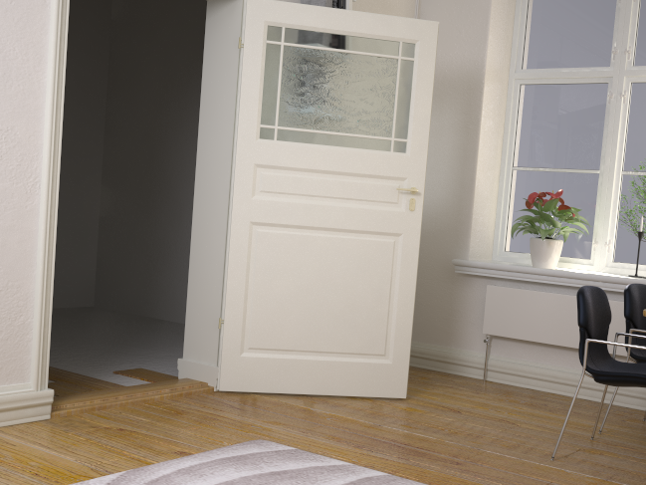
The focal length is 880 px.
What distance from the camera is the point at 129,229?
8.18 metres

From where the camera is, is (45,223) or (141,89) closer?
(45,223)

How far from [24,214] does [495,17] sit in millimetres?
3562

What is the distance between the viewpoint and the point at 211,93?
5030 mm

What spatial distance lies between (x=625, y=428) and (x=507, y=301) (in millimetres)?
1292

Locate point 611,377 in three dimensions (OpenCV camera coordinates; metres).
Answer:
(1.30, 0.61, 3.90)

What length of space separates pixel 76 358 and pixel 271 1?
8.49 feet

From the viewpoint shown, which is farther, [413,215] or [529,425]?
[413,215]

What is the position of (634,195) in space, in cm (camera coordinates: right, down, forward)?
(207, -31, 578)

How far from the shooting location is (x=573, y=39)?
6070mm

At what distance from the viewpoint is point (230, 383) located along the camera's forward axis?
4.92 metres

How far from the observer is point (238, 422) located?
4.28m

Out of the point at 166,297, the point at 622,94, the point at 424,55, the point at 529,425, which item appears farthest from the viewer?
the point at 166,297

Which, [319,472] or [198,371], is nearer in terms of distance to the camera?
[319,472]

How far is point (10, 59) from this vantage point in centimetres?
383

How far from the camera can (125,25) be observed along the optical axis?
8.26m

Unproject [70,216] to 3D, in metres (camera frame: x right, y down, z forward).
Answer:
(-2.30, -0.23, 8.19)

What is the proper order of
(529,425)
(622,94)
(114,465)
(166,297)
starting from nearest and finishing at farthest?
1. (114,465)
2. (529,425)
3. (622,94)
4. (166,297)

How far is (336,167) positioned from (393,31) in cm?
82

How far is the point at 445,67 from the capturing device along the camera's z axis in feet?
20.4

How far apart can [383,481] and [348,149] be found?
2110 millimetres

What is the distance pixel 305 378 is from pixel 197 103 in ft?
11.4

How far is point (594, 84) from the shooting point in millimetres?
5972
